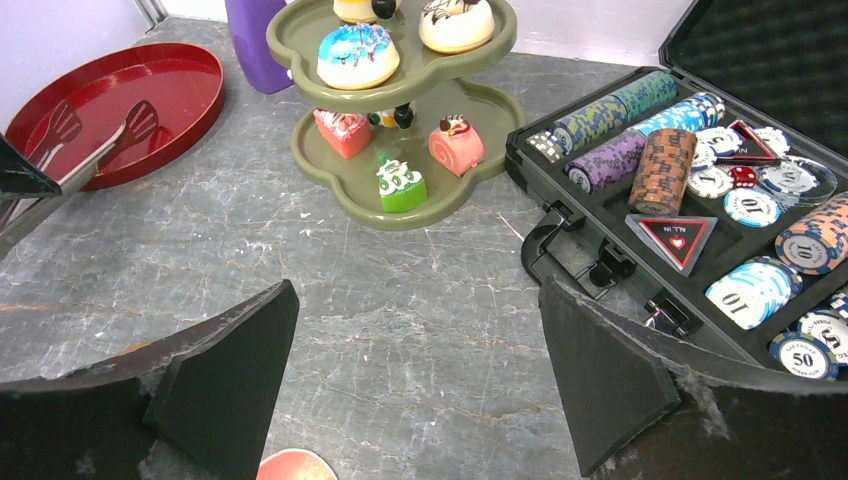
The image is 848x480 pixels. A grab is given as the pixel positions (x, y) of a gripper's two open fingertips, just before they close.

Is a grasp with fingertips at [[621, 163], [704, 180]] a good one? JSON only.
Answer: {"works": true}

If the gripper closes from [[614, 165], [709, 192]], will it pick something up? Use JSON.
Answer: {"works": true}

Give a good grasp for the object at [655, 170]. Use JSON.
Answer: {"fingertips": [[622, 172], [697, 189]]}

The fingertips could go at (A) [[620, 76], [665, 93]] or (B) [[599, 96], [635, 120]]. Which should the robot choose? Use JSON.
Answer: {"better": "B", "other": "off_balance"}

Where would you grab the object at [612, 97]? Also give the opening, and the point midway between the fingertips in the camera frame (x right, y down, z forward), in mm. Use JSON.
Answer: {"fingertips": [[595, 98], [639, 118]], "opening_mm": 50, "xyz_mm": [198, -136, 438]}

